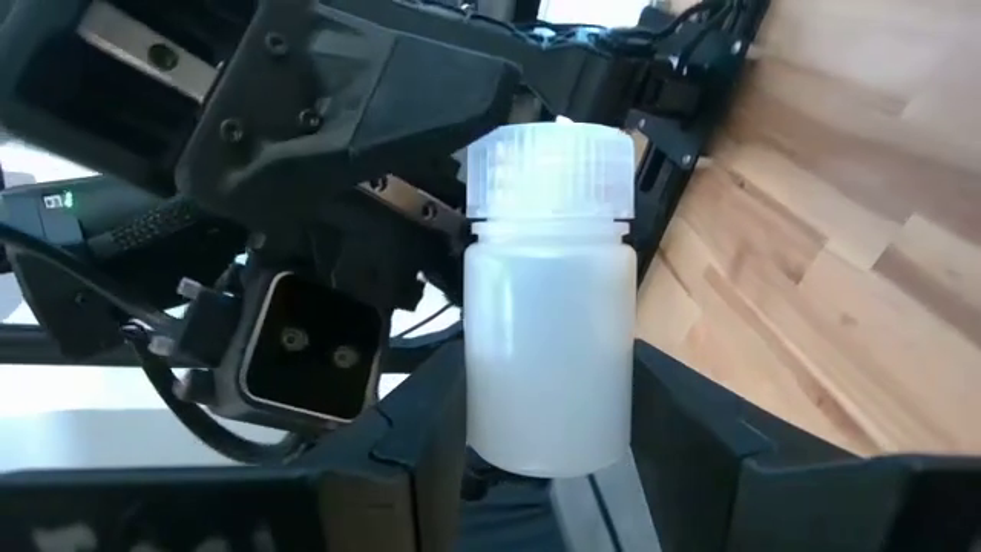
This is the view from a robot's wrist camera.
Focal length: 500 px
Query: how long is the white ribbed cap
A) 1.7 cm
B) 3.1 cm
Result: B)
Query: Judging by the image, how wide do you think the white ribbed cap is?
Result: 1.7 cm
